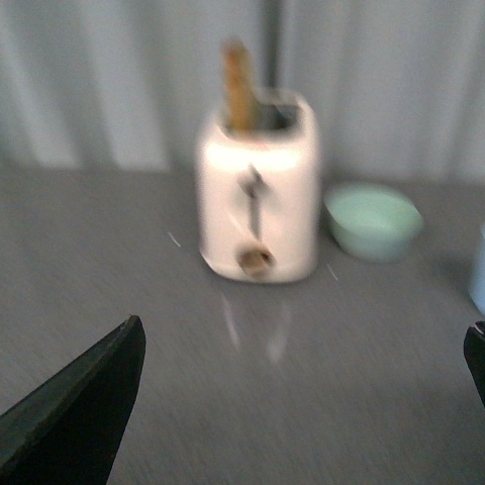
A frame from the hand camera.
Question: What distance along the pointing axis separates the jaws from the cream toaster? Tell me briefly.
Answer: Estimated 28.1 cm.

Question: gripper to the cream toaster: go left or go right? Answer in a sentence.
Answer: I'd say left.

